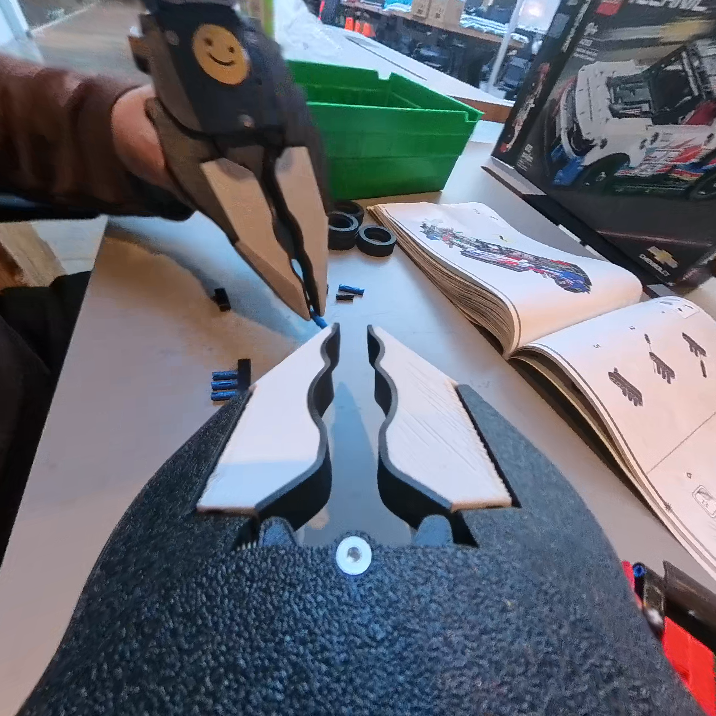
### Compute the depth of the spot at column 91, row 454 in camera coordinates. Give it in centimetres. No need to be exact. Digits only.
16

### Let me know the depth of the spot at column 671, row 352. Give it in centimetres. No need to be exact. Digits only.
25

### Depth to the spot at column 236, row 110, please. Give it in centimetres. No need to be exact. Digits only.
16

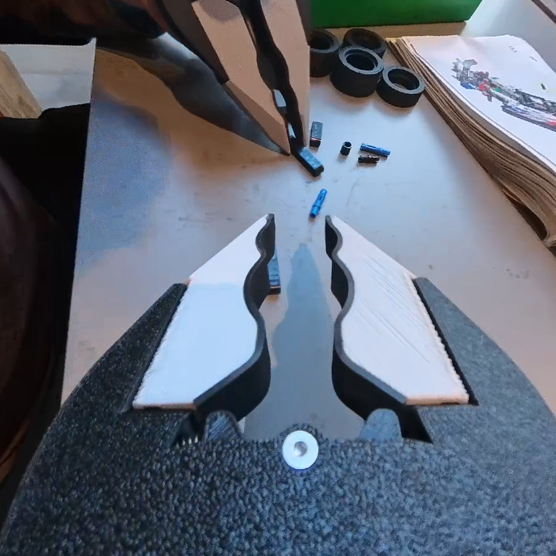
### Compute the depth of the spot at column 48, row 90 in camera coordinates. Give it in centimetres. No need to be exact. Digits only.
113

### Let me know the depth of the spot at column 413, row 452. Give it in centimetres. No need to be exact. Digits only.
5

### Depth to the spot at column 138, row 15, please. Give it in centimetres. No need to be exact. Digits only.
23

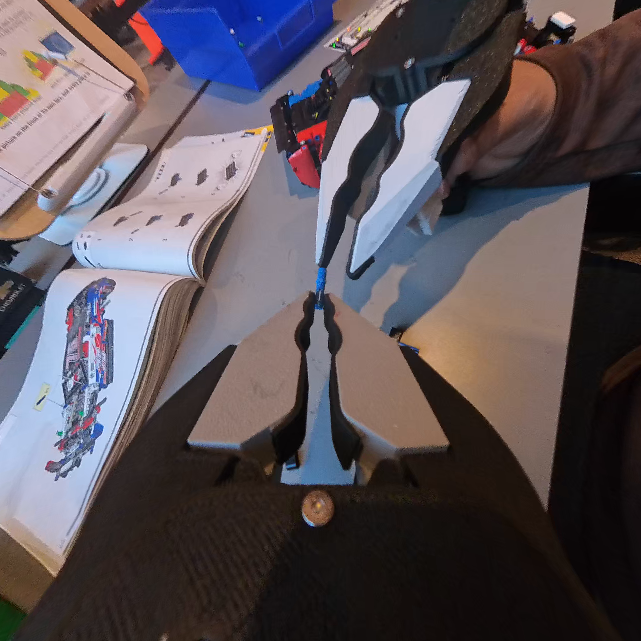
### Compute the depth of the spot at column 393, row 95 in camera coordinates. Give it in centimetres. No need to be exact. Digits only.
16

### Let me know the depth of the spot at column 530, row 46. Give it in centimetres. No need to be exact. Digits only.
25

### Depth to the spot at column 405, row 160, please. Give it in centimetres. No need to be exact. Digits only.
13

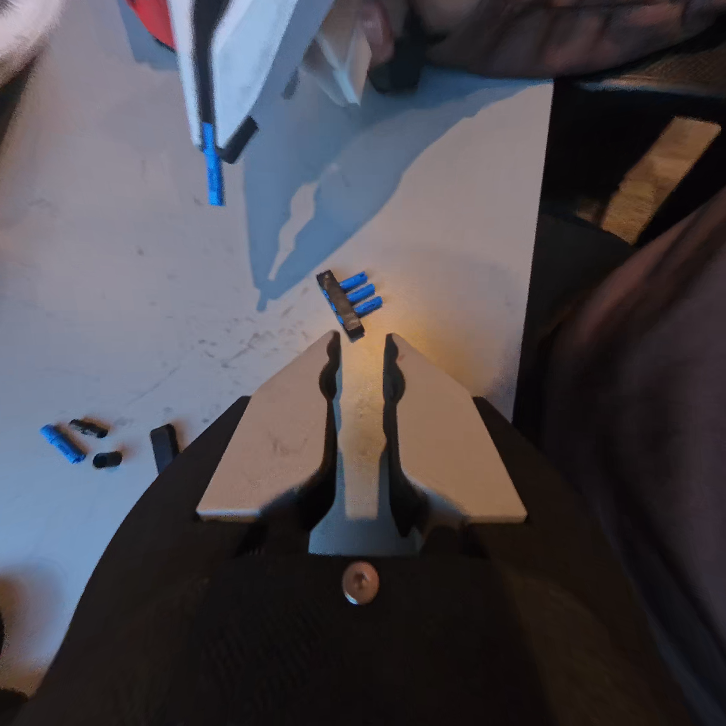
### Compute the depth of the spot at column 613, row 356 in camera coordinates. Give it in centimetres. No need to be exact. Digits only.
17

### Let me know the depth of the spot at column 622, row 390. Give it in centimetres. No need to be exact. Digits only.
16

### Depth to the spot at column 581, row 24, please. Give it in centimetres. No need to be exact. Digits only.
17

